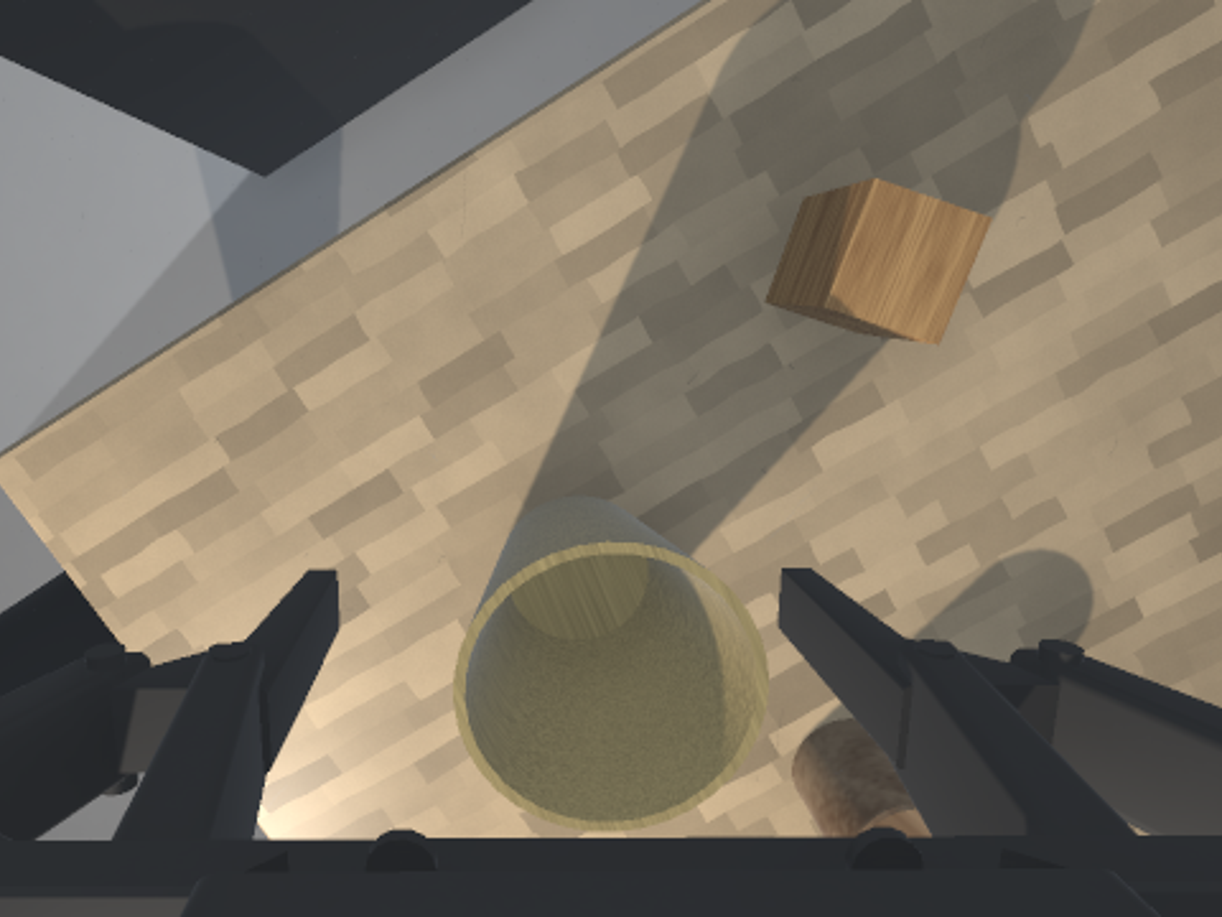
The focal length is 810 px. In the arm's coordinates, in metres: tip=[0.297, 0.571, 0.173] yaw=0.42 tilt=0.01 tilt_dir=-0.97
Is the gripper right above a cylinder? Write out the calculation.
Cylinder: at (851, 783)
Spot straight below the gripper: (526, 435)
Offset right in the picture ≈ 0.109 m
Offset up in the picture ≈ -0.113 m
Picture right, in the arm's axes = (cos(yaw), sin(yaw)) = (cos(0.42), sin(0.42)) = (0.913, 0.408)
Picture up, in the arm's axes = (-sin(yaw), cos(yaw)) = (-0.408, 0.913)
Move = offset right × picture right + offset up × picture up = 0.109 × (0.913, 0.408) + (-0.113) × (-0.408, 0.913) = (0.146, -0.059) m
Target = tip + move = (0.297, 0.571) + (0.146, -0.059) = (0.443, 0.512) m
Distance to move = √(0.146² + (-0.059)²) = 0.157 m
Lined up (within 0.02 m)? 0.157 ≥ 0.02, so no
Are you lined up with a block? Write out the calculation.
Block: at (879, 261)
Spot straight below the gripper: (526, 435)
Offset right in the picture ≈ 0.094 m
Offset up in the picture ≈ 0.059 m
Picture right, in the arm's axes = (cos(yaw), sin(yaw)) = (cos(0.42), sin(0.42)) = (0.913, 0.408)
Picture up, in the arm's axes = (-sin(yaw), cos(yaw)) = (-0.408, 0.913)
Move = offset right × picture right + offset up × picture up = 0.094 × (0.913, 0.408) + 0.059 × (-0.408, 0.913) = (0.062, 0.092) m
Target = tip + move = (0.297, 0.571) + (0.062, 0.092) = (0.359, 0.663) m
Distance to move = √(0.062² + 0.092²) = 0.111 m
Lined up (within 0.02 m)? 0.111 ≥ 0.02, so no
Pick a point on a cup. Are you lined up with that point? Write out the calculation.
Cup: at (607, 673)
Spot straight below the gripper: (526, 435)
Offset right in the picture ≈ 0.026 m
Offset up in the picture ≈ -0.076 m
Picture right, in the arm's axes = (cos(yaw), sin(yaw)) = (cos(0.42), sin(0.42)) = (0.913, 0.408)
Picture up, in the arm's axes = (-sin(yaw), cos(yaw)) = (-0.408, 0.913)
Move = offset right × picture right + offset up × picture up = 0.026 × (0.913, 0.408) + (-0.076) × (-0.408, 0.913) = (0.055, -0.059) m
Target = tip + move = (0.297, 0.571) + (0.055, -0.059) = (0.352, 0.512) m
Distance to move = √(0.055² + (-0.059)²) = 0.081 m
Lined up (within 0.02 m)? 0.081 ≥ 0.02, so no
